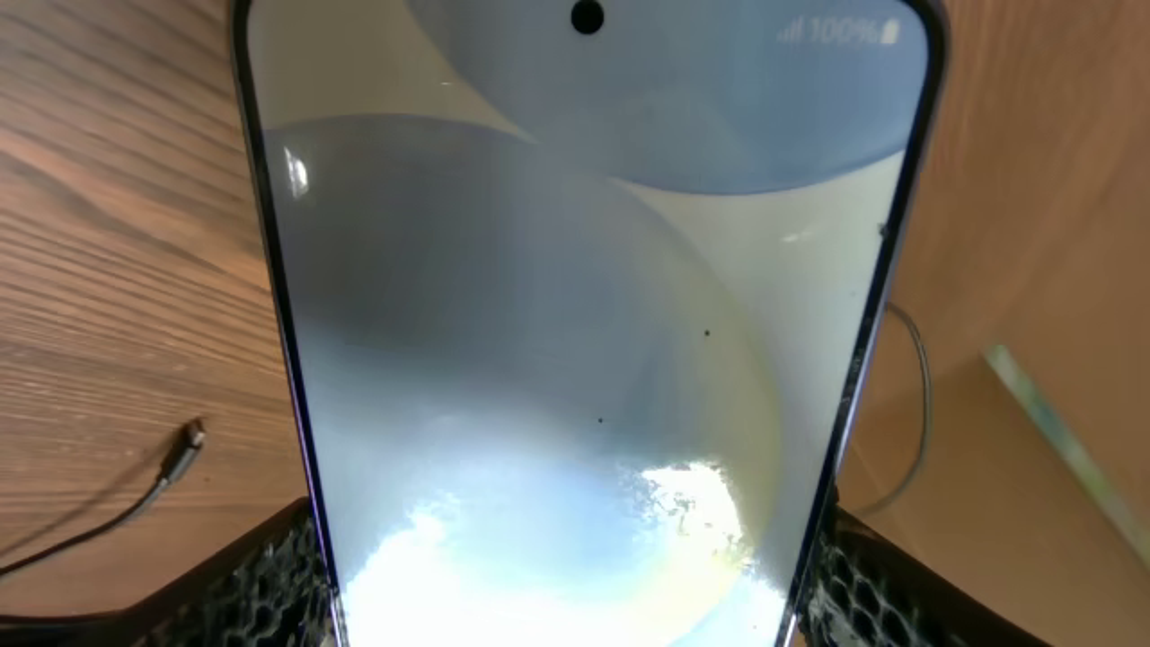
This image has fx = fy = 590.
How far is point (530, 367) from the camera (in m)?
0.077
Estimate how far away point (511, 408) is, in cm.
8.0
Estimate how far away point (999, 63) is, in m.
0.237
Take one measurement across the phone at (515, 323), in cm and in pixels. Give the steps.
Real size ≈ 7.6 cm
Edge pixels: (281, 323), (875, 323)
Size in the image = 875 - 281 = 594 px
